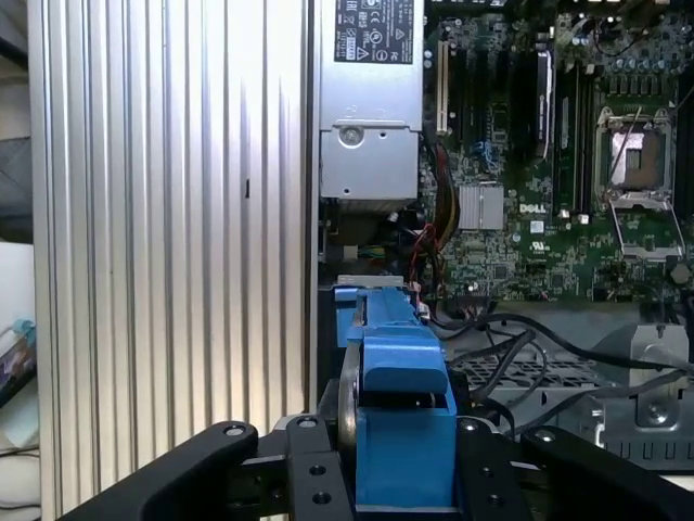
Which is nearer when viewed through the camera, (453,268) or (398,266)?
(398,266)

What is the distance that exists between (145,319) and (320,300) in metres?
0.239

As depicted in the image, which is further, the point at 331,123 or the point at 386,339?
the point at 331,123

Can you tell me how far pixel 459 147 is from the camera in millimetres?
420

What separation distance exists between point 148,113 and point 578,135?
42.6 centimetres

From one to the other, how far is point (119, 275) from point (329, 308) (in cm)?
26.1

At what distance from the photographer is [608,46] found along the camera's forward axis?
417 millimetres

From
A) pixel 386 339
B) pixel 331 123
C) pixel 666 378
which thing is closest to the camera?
pixel 386 339

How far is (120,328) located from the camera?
43.5cm

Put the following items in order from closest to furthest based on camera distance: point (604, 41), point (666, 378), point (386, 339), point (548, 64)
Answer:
point (386, 339)
point (666, 378)
point (548, 64)
point (604, 41)

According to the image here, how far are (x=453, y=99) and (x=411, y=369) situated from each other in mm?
373

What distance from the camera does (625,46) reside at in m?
0.420

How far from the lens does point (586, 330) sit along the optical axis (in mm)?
446

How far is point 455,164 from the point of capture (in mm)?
418

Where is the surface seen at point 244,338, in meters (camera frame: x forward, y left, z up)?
(0.442, 0.105, -0.074)

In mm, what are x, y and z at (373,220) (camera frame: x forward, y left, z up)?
(420, -27, 44)

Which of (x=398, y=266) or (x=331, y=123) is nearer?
(x=331, y=123)

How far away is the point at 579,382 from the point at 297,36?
42.3 cm

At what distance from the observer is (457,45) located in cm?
41.4

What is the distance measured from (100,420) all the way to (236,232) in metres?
0.239

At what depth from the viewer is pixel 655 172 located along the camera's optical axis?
0.426 m

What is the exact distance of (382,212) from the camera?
38.1 centimetres

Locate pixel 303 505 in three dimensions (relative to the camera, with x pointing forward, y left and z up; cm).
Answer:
(8.1, 0.8, -4.5)
